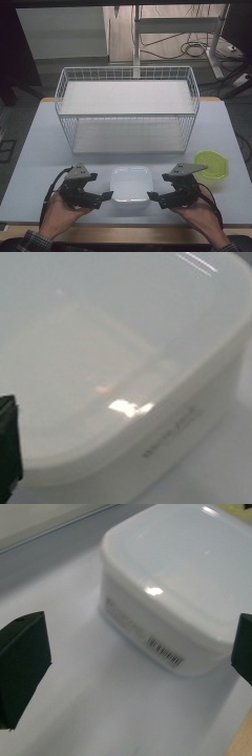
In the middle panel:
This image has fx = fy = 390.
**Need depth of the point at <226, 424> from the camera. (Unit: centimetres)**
Approximately 17.6 centimetres.

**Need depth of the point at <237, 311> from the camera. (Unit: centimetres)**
Approximately 13.1 centimetres.

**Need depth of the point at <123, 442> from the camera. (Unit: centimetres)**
Approximately 11.6 centimetres.

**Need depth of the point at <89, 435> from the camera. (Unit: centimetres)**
Approximately 11.3 centimetres.

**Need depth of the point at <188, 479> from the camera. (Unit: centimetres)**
Approximately 16.4 centimetres.

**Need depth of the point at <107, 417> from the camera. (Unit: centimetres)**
Approximately 11.5 centimetres.

